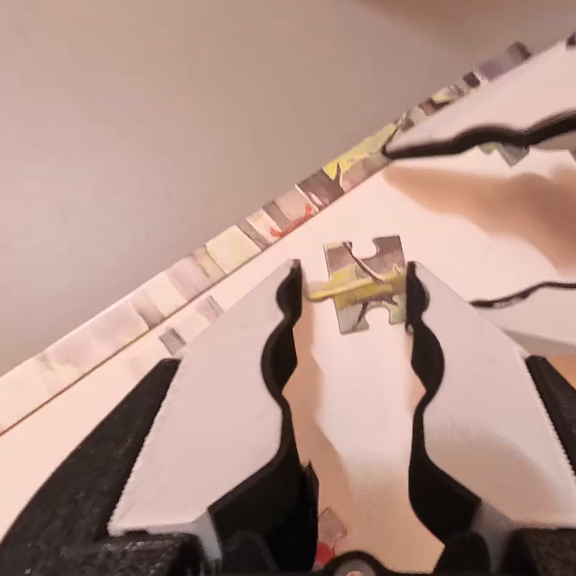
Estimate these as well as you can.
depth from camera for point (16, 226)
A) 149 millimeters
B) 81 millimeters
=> A
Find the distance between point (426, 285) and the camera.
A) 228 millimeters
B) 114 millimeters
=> B
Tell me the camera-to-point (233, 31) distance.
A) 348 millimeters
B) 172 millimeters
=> B
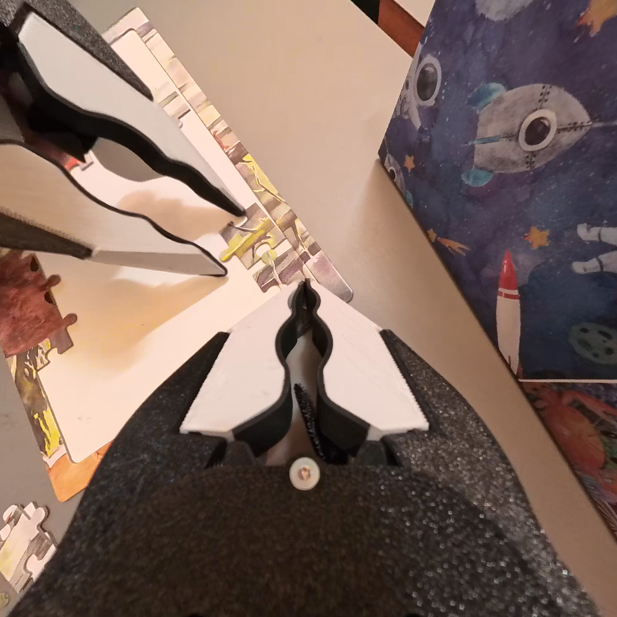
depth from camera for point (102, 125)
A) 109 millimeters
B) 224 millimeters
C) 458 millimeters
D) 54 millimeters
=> A
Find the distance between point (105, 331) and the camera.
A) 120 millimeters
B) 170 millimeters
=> B
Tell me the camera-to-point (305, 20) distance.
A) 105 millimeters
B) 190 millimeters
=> B
